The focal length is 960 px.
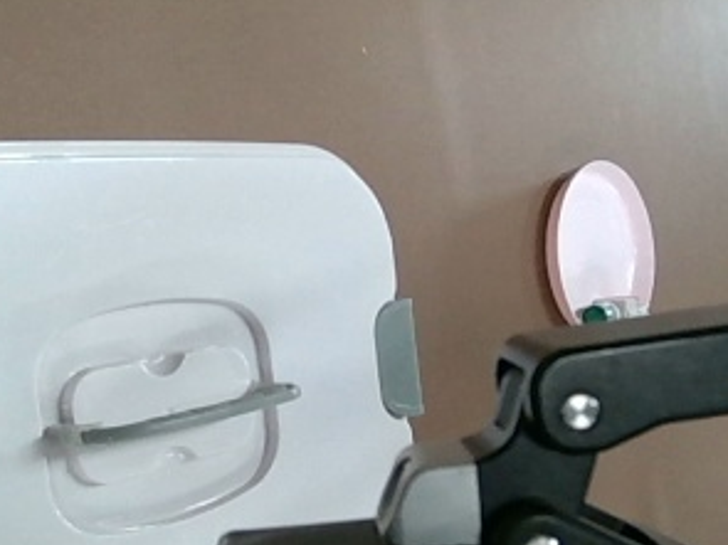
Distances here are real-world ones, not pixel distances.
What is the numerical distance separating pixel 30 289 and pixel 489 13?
60.6 centimetres

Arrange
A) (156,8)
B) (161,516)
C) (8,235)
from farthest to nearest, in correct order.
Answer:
1. (156,8)
2. (161,516)
3. (8,235)

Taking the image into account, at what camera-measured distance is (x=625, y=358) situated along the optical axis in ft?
0.555

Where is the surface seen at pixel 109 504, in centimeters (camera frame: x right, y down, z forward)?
(-10.7, 9.8, 39.2)

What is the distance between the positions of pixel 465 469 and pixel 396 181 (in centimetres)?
60.7

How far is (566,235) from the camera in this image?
36.06 inches

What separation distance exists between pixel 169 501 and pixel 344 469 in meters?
0.109

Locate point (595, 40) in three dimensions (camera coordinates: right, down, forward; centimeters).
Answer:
(23.4, -23.6, 100.4)

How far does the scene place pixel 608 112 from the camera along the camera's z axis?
3.321 ft

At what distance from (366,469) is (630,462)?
576 mm

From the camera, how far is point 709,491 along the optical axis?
3.716 ft

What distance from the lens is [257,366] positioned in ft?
1.509

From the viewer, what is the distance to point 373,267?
0.513m

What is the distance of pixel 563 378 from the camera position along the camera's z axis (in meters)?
0.169

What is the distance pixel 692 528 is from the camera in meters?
1.096

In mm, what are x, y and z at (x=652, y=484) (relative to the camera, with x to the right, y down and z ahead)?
(306, 227, 1036)

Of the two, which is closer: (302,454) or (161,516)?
(161,516)

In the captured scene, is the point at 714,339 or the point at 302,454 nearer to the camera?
the point at 714,339

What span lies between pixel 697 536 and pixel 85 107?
865 mm

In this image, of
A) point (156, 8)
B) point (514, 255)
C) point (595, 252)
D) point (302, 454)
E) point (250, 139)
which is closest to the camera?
point (302, 454)

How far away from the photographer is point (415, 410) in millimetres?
529

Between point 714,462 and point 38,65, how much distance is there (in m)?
0.917

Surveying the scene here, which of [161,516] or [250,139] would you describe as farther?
[250,139]
